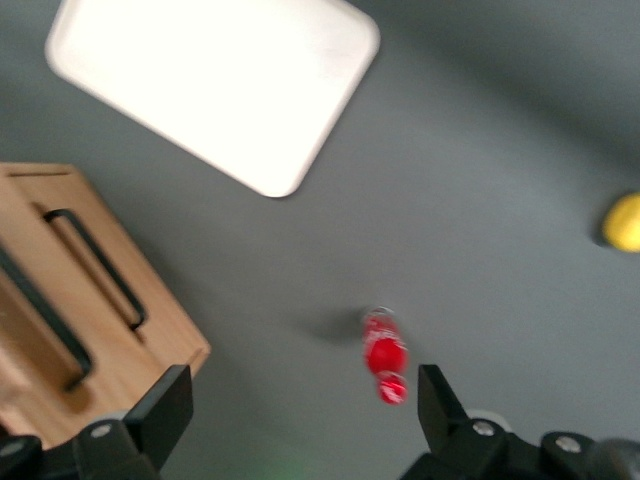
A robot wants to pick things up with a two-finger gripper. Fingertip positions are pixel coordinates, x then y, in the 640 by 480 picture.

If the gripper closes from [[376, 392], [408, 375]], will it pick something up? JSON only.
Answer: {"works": true}

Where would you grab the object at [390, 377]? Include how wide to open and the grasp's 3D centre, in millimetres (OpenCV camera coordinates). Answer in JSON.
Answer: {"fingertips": [[358, 391], [420, 368]], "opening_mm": 76, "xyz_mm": [73, 158, 435]}

